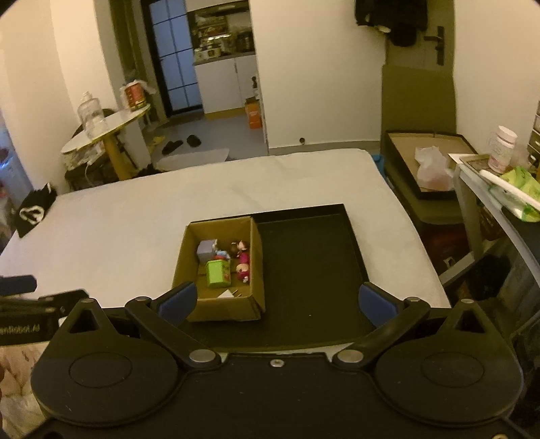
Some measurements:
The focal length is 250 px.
[INFO] shallower of the shelf at <485, 194> and the spot at pixel <292, 311>: the shelf at <485, 194>
[INFO] the white bed at <118, 220> range from camera: 756 mm
[INFO] distance camera to the open cardboard box at <256, 267>: 475 mm
[INFO] closer to camera (the grey-lilac cube at <206, 251> vs the spot at pixel <184, 300>): the spot at pixel <184, 300>
[INFO] depth order the shallow black tray at <310, 263> vs the plastic bag at <428, 165> - farther: the plastic bag
[INFO] the green block at <217, 274> distance to camera: 489 mm
[INFO] the spot at pixel <248, 37> depth: 2393 mm
[INFO] estimated 3D distance, the green block at <217, 274> to the white bed at <118, 220>: 528 mm
